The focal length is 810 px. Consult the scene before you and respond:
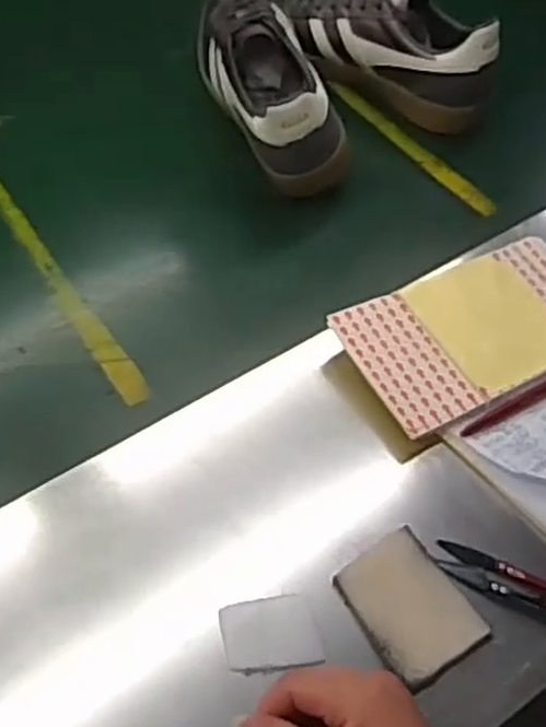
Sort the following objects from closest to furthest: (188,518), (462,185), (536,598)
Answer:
1. (536,598)
2. (462,185)
3. (188,518)

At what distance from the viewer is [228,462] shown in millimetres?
1155

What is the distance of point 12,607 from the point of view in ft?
3.495

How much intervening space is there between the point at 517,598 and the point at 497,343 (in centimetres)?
17.7

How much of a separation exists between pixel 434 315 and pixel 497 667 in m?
0.236

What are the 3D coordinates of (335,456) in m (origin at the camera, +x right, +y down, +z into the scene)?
(0.084, 0.130, 1.124)

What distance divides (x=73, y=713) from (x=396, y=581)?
2.238 ft

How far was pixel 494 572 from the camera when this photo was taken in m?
0.485

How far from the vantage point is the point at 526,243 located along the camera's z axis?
624 millimetres

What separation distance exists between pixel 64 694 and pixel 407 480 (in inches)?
20.64

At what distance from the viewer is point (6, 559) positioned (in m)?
1.073

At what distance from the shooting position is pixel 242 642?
45.3 centimetres

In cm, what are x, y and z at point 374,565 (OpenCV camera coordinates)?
(5.9, 11.9, 47.7)

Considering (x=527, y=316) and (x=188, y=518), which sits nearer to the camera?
(x=527, y=316)

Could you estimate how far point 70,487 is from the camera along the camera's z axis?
111.5 cm

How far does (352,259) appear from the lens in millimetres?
1090

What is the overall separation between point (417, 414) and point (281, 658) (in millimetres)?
178

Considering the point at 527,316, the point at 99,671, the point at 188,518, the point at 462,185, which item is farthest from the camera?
the point at 188,518

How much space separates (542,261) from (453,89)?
213 mm

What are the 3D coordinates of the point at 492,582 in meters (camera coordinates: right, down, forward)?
(0.128, 0.129, 0.483)

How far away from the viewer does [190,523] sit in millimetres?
1144

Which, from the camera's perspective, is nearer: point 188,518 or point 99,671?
point 99,671
